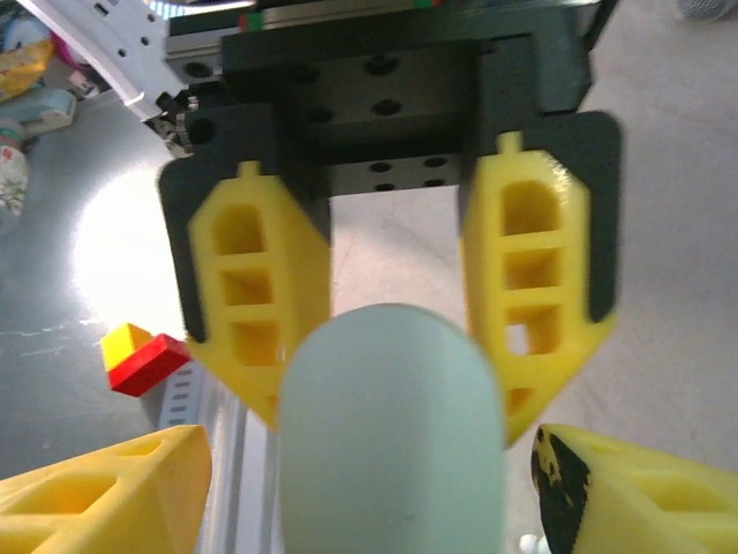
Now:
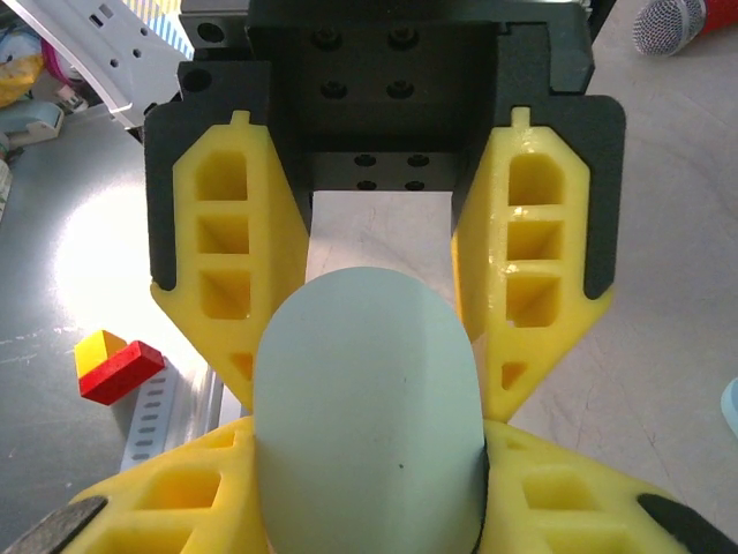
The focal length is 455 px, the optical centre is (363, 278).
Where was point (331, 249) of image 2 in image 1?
[353, 238]
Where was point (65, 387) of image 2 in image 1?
[94, 379]
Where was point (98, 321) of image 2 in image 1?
[122, 313]
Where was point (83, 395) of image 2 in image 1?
[113, 388]
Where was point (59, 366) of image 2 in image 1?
[87, 358]
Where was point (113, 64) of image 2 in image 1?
[121, 53]
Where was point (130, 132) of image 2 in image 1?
[145, 123]
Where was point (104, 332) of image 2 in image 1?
[129, 326]
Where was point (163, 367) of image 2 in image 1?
[189, 359]
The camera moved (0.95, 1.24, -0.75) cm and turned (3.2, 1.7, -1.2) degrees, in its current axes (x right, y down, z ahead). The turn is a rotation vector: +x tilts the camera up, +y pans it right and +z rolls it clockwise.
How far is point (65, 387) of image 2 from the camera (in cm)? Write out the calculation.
Same point in image 1: (94, 379)
Lens distortion: small
With the camera's turn undone = (94, 379) rotated by (-3.2, -1.7, 1.2) degrees = (69, 402)
Parallax in y = 402 - 387 = 15 px
Pixels from centre = 402 - 278 = 124 px
Depth = (focal length * move down - pixels from centre * move ahead) / parallax = (455 * 1.24 - 124 * (-0.75)) / 15 = (564.2 - (-93)) / 15 = 657.2 / 15 = 43.8 cm
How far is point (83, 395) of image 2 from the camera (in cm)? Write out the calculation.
Same point in image 1: (113, 388)
Lens distortion: small
With the camera's turn undone = (113, 388) rotated by (-3.2, -1.7, 1.2) degrees = (89, 412)
Parallax in y = 412 - 395 = 17 px
Pixels from centre = 412 - 278 = 134 px
Depth = (focal length * move down - pixels from centre * move ahead) / parallax = (455 * 1.24 - 134 * (-0.75)) / 17 = (564.2 - (-100.5)) / 17 = 664.7 / 17 = 39.1 cm
